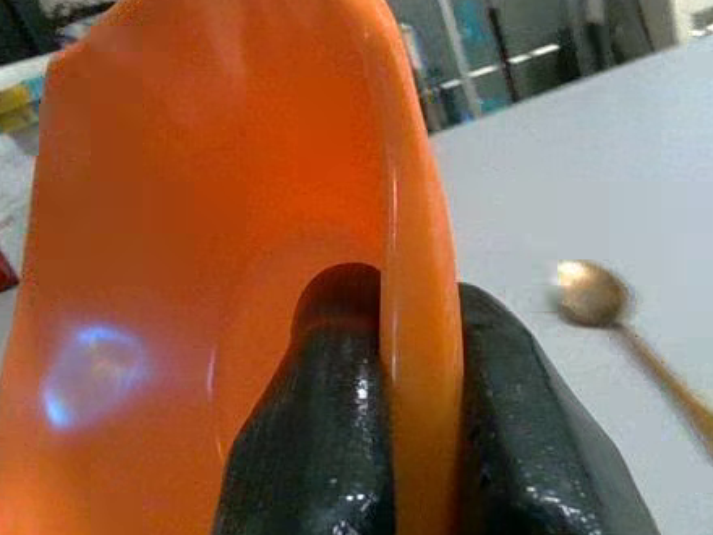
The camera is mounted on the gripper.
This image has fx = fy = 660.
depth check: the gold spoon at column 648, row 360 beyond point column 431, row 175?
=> yes
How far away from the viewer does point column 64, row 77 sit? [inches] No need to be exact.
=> It's about 6 inches away.
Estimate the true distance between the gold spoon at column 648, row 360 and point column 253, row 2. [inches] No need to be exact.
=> That's roughly 11 inches.
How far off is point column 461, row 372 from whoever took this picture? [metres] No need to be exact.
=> 0.07 metres, roughly.
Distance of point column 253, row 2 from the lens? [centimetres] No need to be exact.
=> 11 centimetres, roughly.
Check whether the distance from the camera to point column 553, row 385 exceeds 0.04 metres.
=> yes
